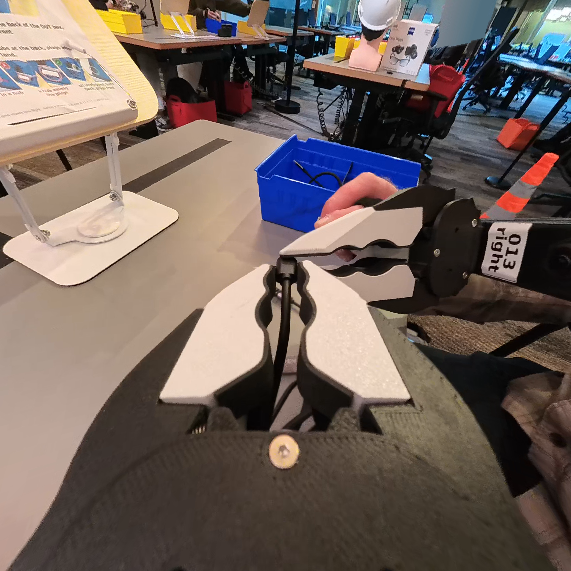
Report the depth value at the spot at pixel [305, 335].
(A) 15 centimeters
(B) 27 centimeters
(C) 8 centimeters
Answer:
(C)
Give me the range from the camera to the spot at pixel [191, 347].
(A) 8 centimeters
(B) 5 centimeters
(C) 3 centimeters
(D) 2 centimeters
Answer:
(A)
Depth to the spot at pixel [154, 382], please.
(A) 11 centimeters
(B) 31 centimeters
(C) 19 centimeters
(D) 7 centimeters
Answer:
(D)
Give the depth of the spot at pixel [22, 254] relative to the camera.
(A) 36 centimeters
(B) 60 centimeters
Answer:
(A)
How far is the spot at pixel [52, 341] from where the picture was taken?
(A) 29 centimeters
(B) 16 centimeters
Answer:
(A)
Could you estimate how far the spot at pixel [447, 175] is from the camera?
(A) 180 centimeters
(B) 253 centimeters
Answer:
(B)
